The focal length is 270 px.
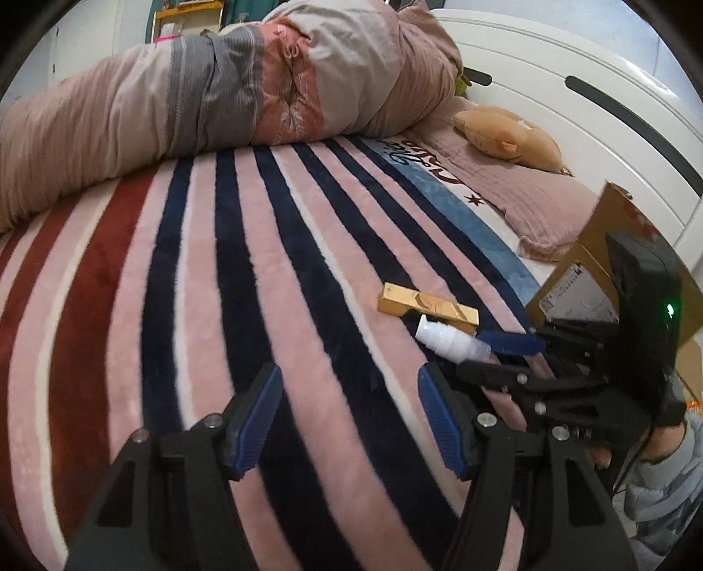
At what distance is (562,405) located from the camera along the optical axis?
0.105 meters

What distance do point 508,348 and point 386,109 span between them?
1.660 ft

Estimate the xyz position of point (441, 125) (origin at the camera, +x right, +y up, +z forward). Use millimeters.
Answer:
(216, 408, 522)

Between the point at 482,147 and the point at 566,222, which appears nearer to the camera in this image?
the point at 566,222

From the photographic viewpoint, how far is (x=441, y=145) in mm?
505

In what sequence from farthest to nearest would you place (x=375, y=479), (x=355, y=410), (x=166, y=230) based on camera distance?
(x=166, y=230)
(x=355, y=410)
(x=375, y=479)

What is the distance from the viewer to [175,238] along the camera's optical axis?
0.232 metres

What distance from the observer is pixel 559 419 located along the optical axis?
0.316 ft

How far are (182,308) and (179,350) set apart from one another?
0.038 metres

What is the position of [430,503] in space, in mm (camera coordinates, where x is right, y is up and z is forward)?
(50, -128, 126)

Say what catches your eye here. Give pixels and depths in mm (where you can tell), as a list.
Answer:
- white headboard [584,110]
- tan plush toy [509,136]: 366 mm
- rolled quilt [211,92]: 275 mm
- plush striped blanket [246,281]: 213 mm
- pink pillow [527,197]: 346 mm

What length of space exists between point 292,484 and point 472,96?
1.173 m

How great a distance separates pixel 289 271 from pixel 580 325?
26.0cm

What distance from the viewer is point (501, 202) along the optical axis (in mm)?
378

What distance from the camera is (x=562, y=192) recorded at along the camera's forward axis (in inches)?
13.07

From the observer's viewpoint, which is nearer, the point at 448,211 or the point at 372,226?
the point at 372,226

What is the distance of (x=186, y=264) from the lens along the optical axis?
212 mm

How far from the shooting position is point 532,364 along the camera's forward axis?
0.210 m
